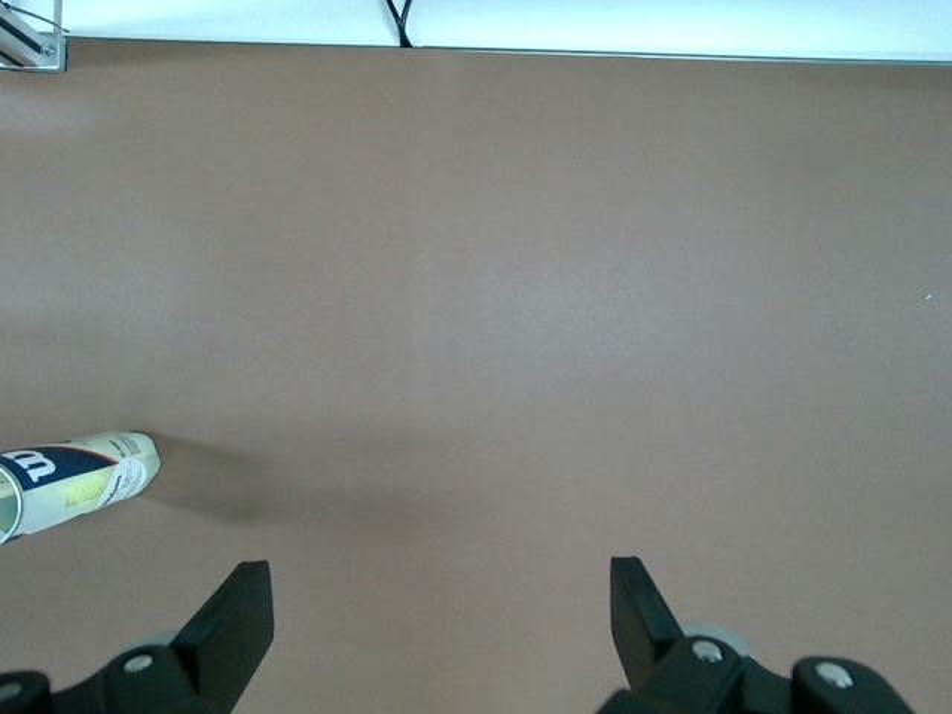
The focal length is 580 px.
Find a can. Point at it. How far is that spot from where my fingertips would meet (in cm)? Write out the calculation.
Where the fingertips would meet: at (441, 569), depth: about 16.4 cm
Can: at (67, 479), depth: about 50.7 cm
Ahead = object depth - fingertip depth = 50.7 - 16.4 = 34.3 cm
Right of the fingertips: about -35.5 cm
Down from the fingertips: about 4.7 cm
Straight-line distance = sqrt(ahead^2 + right^2 + down^2) = sqrt(34.3^2 + (-35.5)^2 + 4.7^2) = 49.6 cm
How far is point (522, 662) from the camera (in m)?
0.646
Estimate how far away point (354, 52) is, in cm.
64.9
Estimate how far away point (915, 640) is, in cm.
64.5
